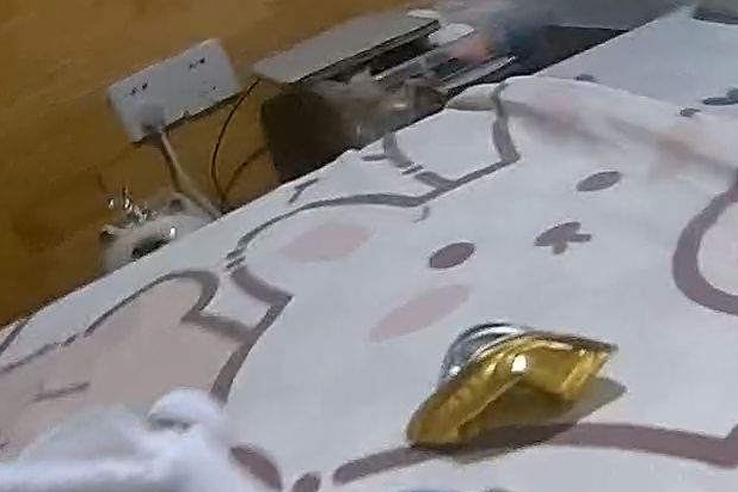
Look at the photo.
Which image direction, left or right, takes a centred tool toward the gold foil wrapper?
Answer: right
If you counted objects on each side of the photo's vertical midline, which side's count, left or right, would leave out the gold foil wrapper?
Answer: left
